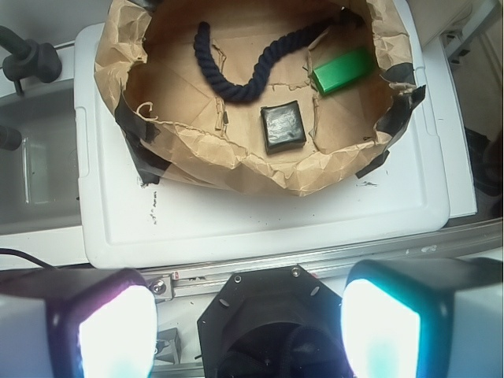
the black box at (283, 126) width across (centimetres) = 4.0
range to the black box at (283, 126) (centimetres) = 26.9
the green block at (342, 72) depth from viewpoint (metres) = 0.271
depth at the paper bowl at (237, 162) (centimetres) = 16.8
